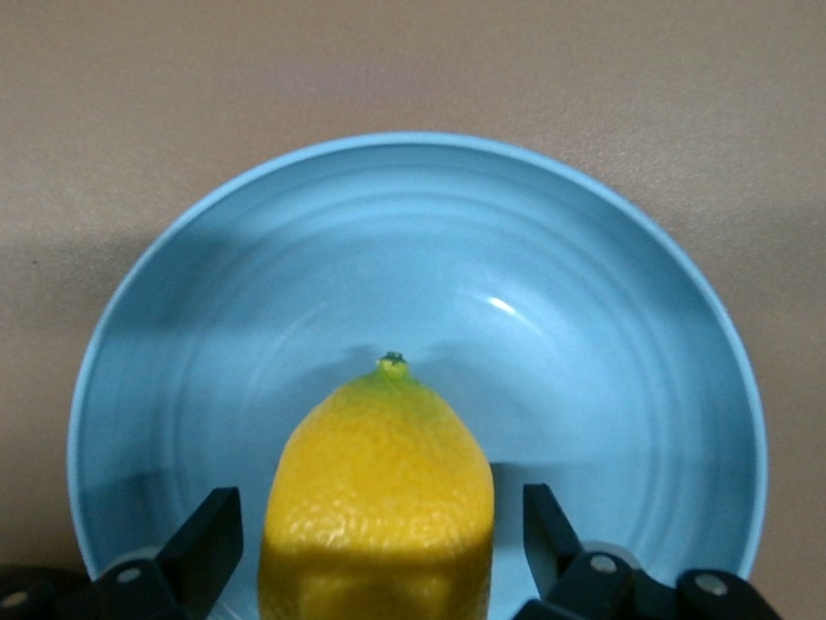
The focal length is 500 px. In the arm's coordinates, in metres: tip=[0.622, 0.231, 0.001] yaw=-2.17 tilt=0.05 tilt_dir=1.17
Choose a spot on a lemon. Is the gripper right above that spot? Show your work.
Lemon: at (380, 522)
Going straight down, the gripper lands at: (384, 486)
Gap right in the image ≈ 0.006 m
Gap up in the image ≈ 0.020 m, ignoring height (the point only appears below the landing spot because of the viewpoint)
Image right, in the arm's axes = (cos(yaw), sin(yaw)) = (cos(-2.17), sin(-2.17)) = (-0.564, -0.826)
Image up, in the arm's axes = (-sin(yaw), cos(yaw)) = (0.826, -0.564)
Move = gap right × image right + gap up × image up = 0.006 × (-0.564, -0.826) + 0.020 × (0.826, -0.564) = (0.013, -0.016) m
Goal = tip + move = (0.622, 0.231) + (0.013, -0.016) = (0.635, 0.215) m
Distance to move = √(0.013² + (-0.016)²) = 0.021 m
Lined up (within 0.02 m)? 0.021 ≥ 0.02, so no
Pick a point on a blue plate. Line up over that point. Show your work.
Blue plate: at (525, 289)
Going straight down, the gripper lands at: (384, 486)
Gap right in the image ≈ 0.046 m
Gap up in the image ≈ 0.066 m
Image right, in the arm's axes = (cos(yaw), sin(yaw)) = (cos(-2.17), sin(-2.17)) = (-0.564, -0.826)
Image up, in the arm's axes = (-sin(yaw), cos(yaw)) = (0.826, -0.564)
Move = gap right × image right + gap up × image up = 0.046 × (-0.564, -0.826) + 0.066 × (0.826, -0.564) = (0.029, -0.075) m
Goal = tip + move = (0.622, 0.231) + (0.029, -0.075) = (0.651, 0.156) m
Distance to move = √(0.029² + (-0.075)²) = 0.080 m
Lined up before moving (within 0.02 m)? 0.080 ≥ 0.02, so no
